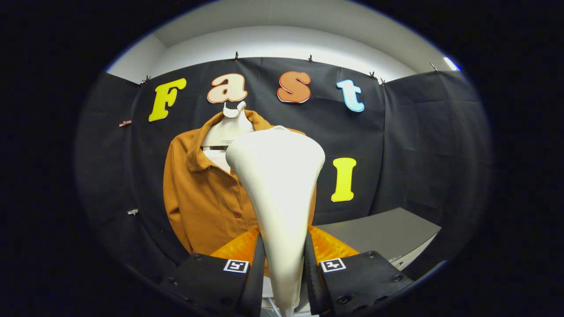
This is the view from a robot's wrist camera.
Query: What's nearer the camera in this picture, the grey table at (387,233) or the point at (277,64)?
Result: The grey table at (387,233) is the nearer one.
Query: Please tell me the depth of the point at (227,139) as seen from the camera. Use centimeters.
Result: 32.4 centimeters, roughly.
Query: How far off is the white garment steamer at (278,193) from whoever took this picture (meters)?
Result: I'd say 0.105 meters.
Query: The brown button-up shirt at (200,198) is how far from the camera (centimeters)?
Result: 31.0 centimeters.
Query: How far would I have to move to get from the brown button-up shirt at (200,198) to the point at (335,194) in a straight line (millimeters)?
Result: My estimate is 778 millimeters.
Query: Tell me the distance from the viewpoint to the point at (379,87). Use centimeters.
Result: Maybe 85.4 centimeters.
